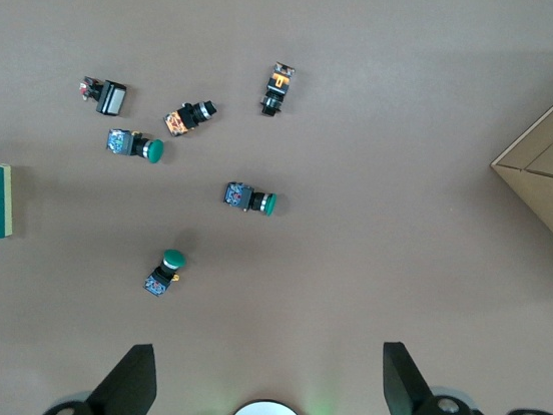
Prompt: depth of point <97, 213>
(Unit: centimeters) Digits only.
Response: 67.0

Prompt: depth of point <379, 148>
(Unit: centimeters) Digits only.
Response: 61.3

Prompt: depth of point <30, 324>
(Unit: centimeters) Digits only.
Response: 72.7

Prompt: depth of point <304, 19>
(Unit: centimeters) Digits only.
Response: 57.9

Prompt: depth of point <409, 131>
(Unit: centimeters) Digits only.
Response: 60.3

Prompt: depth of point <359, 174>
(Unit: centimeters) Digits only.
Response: 62.4

